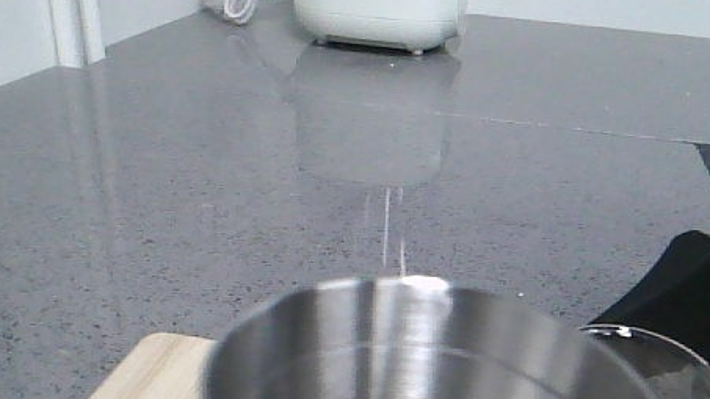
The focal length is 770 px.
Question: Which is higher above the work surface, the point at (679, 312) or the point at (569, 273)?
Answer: point at (679, 312)

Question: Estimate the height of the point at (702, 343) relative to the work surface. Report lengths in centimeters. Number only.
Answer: 6.2

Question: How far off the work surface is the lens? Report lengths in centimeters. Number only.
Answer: 20.5

